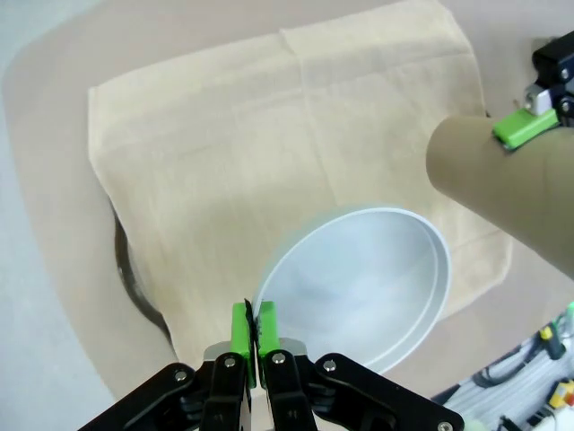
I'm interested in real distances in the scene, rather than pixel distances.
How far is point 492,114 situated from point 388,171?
172 mm

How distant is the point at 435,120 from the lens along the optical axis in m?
0.308

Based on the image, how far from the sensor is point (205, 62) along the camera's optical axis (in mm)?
284

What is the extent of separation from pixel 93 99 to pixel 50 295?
0.225 meters

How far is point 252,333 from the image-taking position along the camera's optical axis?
0.429ft

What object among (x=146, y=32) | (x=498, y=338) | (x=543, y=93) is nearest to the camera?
(x=543, y=93)

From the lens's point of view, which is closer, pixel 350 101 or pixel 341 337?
pixel 341 337

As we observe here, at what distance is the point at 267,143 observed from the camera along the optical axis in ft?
0.973

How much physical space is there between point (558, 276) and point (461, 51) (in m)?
0.381

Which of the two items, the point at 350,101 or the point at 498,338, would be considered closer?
the point at 350,101

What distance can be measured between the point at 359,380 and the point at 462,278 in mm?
305

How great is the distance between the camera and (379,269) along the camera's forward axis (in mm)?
174

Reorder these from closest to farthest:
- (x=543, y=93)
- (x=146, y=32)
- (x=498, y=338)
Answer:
(x=543, y=93) < (x=146, y=32) < (x=498, y=338)

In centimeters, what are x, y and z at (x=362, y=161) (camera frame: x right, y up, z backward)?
(8.1, 6.0, -30.9)

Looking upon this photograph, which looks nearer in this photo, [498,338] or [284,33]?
[284,33]

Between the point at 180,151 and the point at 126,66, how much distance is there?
11.1cm

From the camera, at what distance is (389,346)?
7.17 inches

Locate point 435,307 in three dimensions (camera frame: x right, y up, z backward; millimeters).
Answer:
(91, -50, -172)

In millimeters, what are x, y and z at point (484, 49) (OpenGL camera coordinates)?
(257, 216, -311)

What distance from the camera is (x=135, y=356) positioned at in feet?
1.068

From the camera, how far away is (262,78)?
0.923 ft

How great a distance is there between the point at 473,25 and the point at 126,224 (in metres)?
0.460

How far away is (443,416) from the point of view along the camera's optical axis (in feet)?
0.243
